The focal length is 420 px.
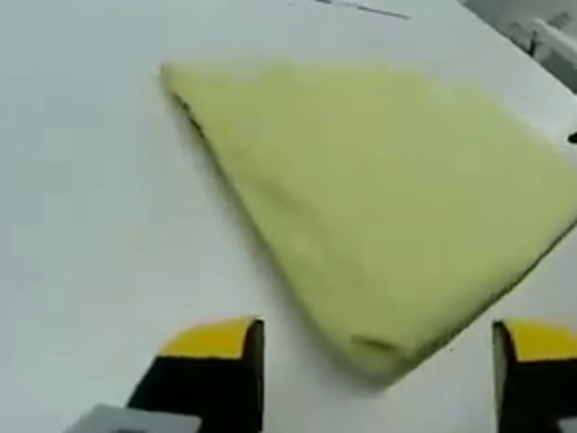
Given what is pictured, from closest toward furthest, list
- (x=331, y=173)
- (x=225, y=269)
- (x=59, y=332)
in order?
(x=59, y=332) → (x=225, y=269) → (x=331, y=173)

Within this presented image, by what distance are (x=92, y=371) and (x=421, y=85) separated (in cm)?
37.0

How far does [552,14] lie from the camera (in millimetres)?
3557

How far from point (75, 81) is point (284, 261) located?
16.2 cm

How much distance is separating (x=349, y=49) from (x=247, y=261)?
0.279 metres

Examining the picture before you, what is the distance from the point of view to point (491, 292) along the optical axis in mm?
210

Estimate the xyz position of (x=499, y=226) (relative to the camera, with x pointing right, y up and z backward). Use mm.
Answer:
(144, -10, -259)

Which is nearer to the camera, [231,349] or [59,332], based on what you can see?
[231,349]

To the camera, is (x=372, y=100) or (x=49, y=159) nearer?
(x=49, y=159)

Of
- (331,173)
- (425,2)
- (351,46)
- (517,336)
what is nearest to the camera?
(517,336)

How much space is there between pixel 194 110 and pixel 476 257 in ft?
0.612

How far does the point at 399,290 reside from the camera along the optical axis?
19.4 centimetres

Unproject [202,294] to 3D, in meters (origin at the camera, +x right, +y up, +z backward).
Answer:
(-0.035, -0.032, -0.162)

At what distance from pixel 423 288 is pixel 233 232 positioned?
0.319 feet

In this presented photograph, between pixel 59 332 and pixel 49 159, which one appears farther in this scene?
pixel 49 159

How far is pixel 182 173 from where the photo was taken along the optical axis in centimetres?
20.2

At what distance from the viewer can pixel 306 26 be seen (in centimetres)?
38.2

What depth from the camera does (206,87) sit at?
0.250m

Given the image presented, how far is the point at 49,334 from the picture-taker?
0.128 metres

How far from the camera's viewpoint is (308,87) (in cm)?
29.2

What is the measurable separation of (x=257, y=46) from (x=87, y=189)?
202 millimetres

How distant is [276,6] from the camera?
39.1 cm

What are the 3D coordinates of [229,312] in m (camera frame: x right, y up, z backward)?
(-0.024, -0.038, -0.161)
